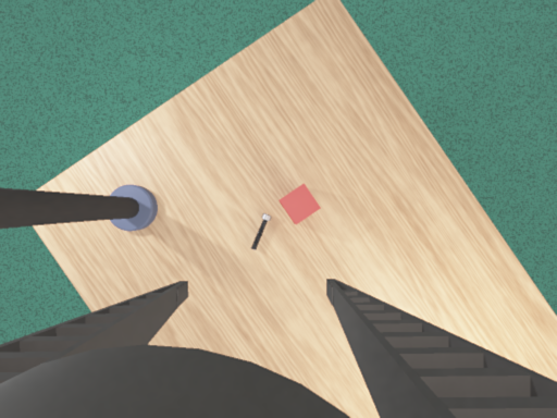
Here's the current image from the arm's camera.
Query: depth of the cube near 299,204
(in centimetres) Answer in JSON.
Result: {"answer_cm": 40.7}
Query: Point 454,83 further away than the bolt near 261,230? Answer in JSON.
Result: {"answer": true}
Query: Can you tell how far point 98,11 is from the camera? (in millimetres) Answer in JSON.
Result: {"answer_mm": 1144}
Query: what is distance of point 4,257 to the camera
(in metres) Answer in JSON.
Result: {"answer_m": 1.135}
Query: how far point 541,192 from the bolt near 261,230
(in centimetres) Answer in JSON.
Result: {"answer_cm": 154.2}
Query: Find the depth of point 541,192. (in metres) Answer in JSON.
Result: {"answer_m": 1.160}
